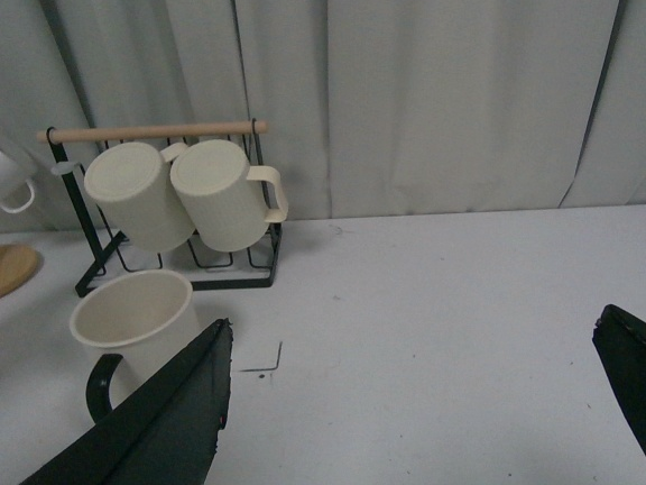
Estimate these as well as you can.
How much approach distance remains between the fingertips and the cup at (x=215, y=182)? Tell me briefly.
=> Roughly 12.3 inches.
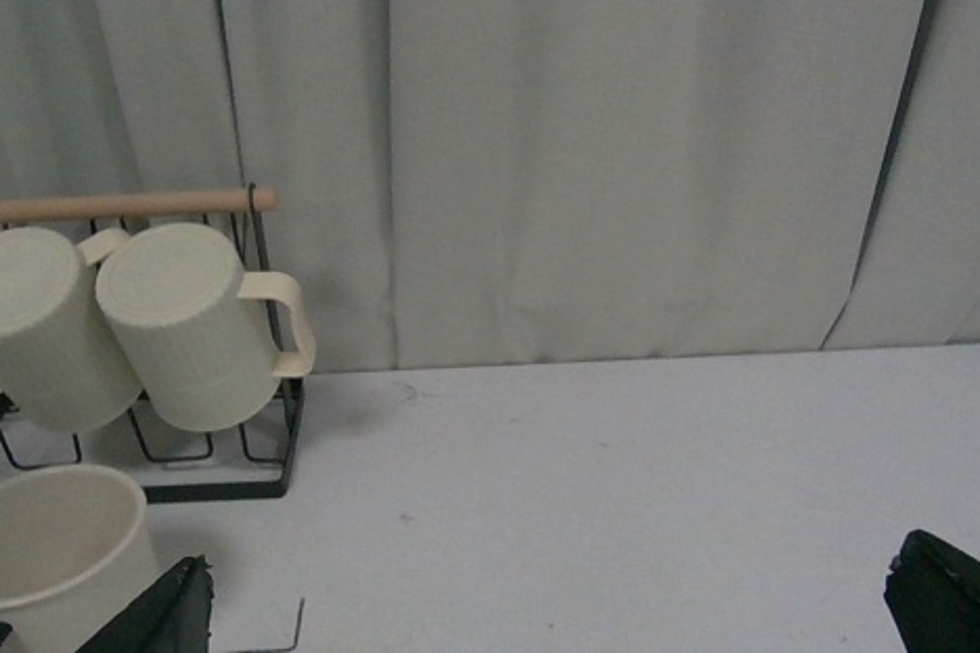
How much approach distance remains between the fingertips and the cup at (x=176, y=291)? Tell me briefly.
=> Roughly 12.5 inches.
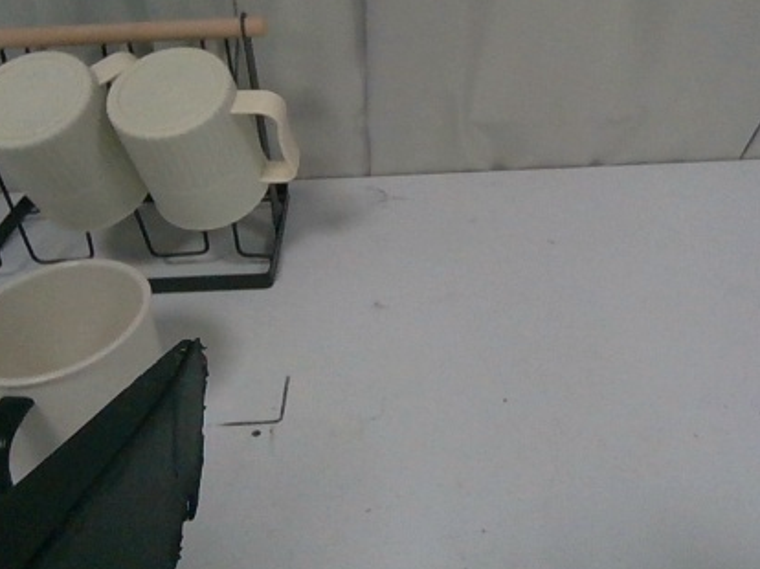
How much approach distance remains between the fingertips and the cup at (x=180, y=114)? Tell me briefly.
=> Roughly 12.3 inches.
